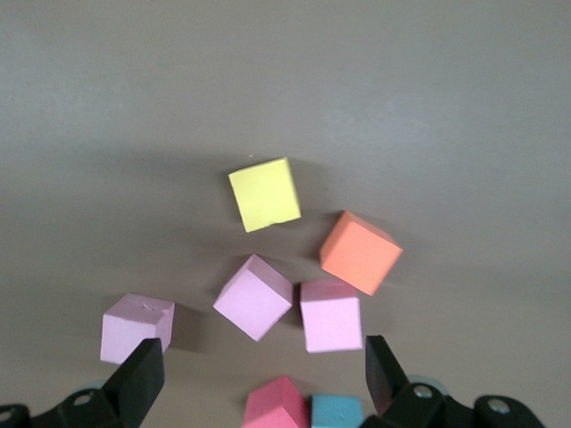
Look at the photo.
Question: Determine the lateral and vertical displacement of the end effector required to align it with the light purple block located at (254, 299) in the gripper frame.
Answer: left by 2.3cm; down by 5.4cm

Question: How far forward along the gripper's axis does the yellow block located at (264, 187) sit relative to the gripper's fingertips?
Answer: about 19.3cm

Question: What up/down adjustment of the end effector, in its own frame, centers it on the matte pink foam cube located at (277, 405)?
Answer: down by 19.1cm

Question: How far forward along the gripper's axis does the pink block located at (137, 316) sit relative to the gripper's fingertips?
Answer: about 22.2cm

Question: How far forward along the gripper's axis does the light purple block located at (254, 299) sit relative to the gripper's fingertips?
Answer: about 20.3cm

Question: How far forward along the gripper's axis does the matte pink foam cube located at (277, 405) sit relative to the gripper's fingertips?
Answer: about 22.0cm

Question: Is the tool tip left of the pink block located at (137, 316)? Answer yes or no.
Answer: no

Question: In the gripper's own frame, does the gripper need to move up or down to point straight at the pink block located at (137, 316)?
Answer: down

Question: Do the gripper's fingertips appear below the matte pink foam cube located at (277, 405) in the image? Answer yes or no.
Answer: no

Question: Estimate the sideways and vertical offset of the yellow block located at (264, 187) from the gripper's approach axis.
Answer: left by 1.1cm; up by 6.6cm

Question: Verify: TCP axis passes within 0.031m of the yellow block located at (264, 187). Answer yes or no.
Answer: no

